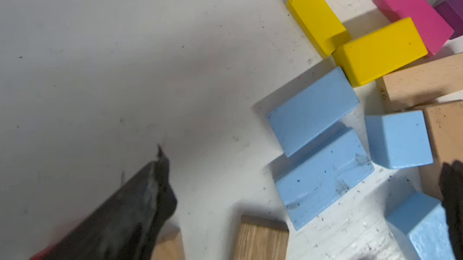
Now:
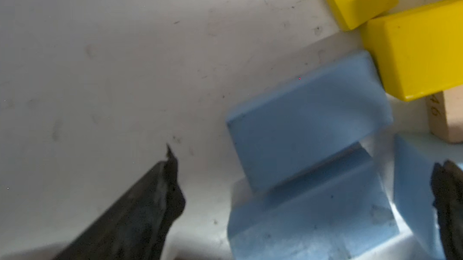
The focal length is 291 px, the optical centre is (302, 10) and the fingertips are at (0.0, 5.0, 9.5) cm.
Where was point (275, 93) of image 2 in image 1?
[292, 96]
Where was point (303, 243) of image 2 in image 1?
[319, 183]
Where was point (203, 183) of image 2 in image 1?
[254, 164]
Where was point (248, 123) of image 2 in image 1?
[279, 115]
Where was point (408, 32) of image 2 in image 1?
[355, 49]
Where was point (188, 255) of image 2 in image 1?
[249, 212]
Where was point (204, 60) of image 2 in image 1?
[247, 87]
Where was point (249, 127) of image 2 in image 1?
[280, 117]
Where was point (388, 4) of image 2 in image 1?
[345, 39]
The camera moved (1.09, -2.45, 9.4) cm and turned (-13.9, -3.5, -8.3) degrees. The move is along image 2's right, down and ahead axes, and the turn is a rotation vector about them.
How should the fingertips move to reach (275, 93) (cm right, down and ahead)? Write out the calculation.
In image 1: (292, 96)
Lens distortion: small
Without the rotation = (292, 96) rotated by (13.9, 3.5, 8.3) degrees = (303, 22)
Shift in y = 22 - 93 = -71 px
Pixels from centre = 22 - 10 = 12 px
Depth = (focal length * move down - pixels from centre * move ahead) / shift = (291 * (-2.45) - 12 * 9.4) / (-71) = (-712.95 - 112.8) / (-71) = -825.75 / (-71) = 11.6 cm
Right of the camera ≈ -1.1 cm
Down from the camera ≈ 3.1 cm
From the fingertips = (right, down, depth) - fingertips = (-1.1, 3.1, 11.6) - (0.0, 5.0, 9.5) = (-1.1, -1.9, 2.1) cm
Is that point where the fingertips would close? no
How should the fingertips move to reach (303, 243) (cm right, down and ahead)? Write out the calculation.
In image 1: (319, 183)
Lens distortion: small
Without the rotation = (319, 183) rotated by (13.9, 3.5, 8.3) degrees = (316, 100)
Shift in y = 100 - 243 = -143 px
Pixels from centre = 100 - 10 = 90 px
Depth = (focal length * move down - pixels from centre * move ahead) / shift = (291 * (-2.45) - 90 * 9.4) / (-143) = (-712.95 - 846) / (-143) = -1558.95 / (-143) = 10.9 cm
Right of the camera ≈ 0.0 cm
Down from the camera ≈ 8.2 cm
From the fingertips = (right, down, depth) - fingertips = (0.0, 8.2, 10.9) - (0.0, 5.0, 9.5) = (0.0, 3.2, 1.4) cm
Is that point where the fingertips would close? no
